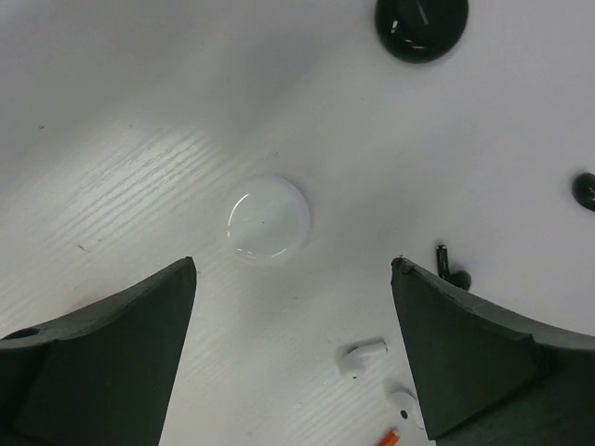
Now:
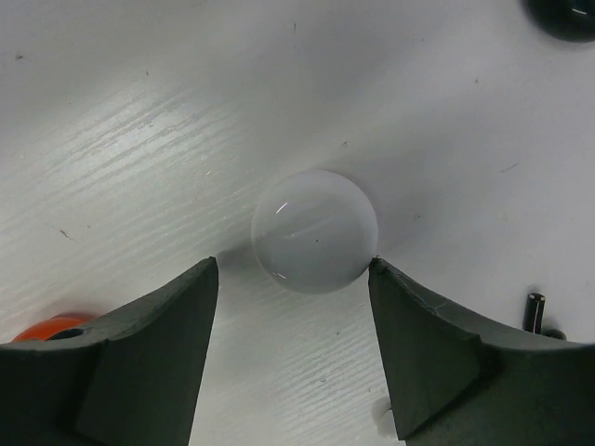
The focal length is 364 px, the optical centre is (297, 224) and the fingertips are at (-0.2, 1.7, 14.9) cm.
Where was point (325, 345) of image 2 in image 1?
[288, 309]
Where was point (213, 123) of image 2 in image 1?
[181, 152]
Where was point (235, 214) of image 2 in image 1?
[204, 216]
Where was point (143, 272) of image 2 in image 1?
[143, 270]
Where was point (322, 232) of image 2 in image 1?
[266, 215]
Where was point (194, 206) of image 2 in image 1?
[174, 215]
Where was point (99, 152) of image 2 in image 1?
[102, 185]
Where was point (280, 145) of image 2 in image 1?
[229, 161]
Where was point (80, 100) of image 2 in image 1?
[85, 151]
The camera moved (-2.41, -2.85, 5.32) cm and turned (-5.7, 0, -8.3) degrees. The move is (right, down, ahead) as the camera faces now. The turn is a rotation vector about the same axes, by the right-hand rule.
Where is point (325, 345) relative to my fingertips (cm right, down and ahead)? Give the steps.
Match in image 1: (288, 309)
Lens distortion: small
Without the rotation = (288, 309) rotated by (5.7, 0, 8.3) degrees = (279, 270)
Disparity in y = 270 - 345 = -75 px
Pixels from centre = 270 - 224 = 46 px
Depth = (focal length · move down - pixels from centre · move ahead) / disparity = (364 · (-2.85) - 46 · 5.32) / (-75) = (-1037.4 - 244.72) / (-75) = -1282.12 / (-75) = 17.1 cm
Right of the camera = (x - centre x) · depth / focal length = (325 - 297) · 17.1 / 364 = 1.3 cm
Down from the camera = (y - centre y) · depth / focal length = (345 - 224) · 17.1 / 364 = 5.7 cm
From the fingertips = (right, down, depth) - fingertips = (1.3, 5.7, 17.1) - (-0.2, 1.7, 14.9) = (1.5, 4.0, 2.2) cm
Is that point where the fingertips would close? no
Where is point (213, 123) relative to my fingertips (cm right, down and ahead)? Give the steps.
Match in image 1: (181, 152)
Lens distortion: small
Without the rotation = (181, 152) rotated by (5.7, 0, 8.3) degrees = (192, 97)
Disparity in y = 97 - 123 = -26 px
Pixels from centre = 97 - 224 = -127 px
Depth = (focal length · move down - pixels from centre · move ahead) / disparity = (364 · (-2.85) - (-127) · 5.32) / (-26) = (-1037.4 - (-675.64)) / (-26) = -361.76 / (-26) = 13.9 cm
Right of the camera = (x - centre x) · depth / focal length = (213 - 297) · 13.9 / 364 = -3.2 cm
Down from the camera = (y - centre y) · depth / focal length = (123 - 224) · 13.9 / 364 = -3.9 cm
From the fingertips = (right, down, depth) - fingertips = (-3.2, -3.9, 13.9) - (-0.2, 1.7, 14.9) = (-3.0, -5.6, -1.0) cm
Is that point where the fingertips would close? no
